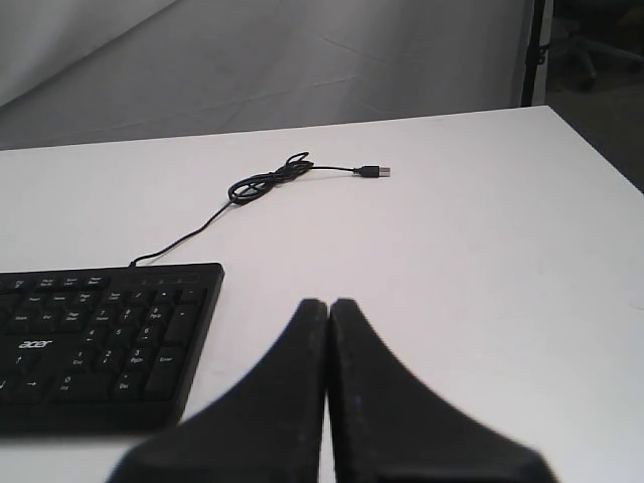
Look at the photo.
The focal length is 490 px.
Operator: Find the depth of point (x=259, y=351). I need it in inches. Tell me briefly.
Robot: The depth of point (x=259, y=351) is 13.0 inches.
Operator: Find the depth of point (x=363, y=119). I need it in inches. Tell me briefly.
Robot: The depth of point (x=363, y=119) is 42.0 inches.
Operator: Find the depth of point (x=504, y=282). I need it in inches. Tell me briefly.
Robot: The depth of point (x=504, y=282) is 14.4 inches.
Operator: Find the depth of point (x=254, y=206). I need it in inches. Tell me briefly.
Robot: The depth of point (x=254, y=206) is 19.1 inches.
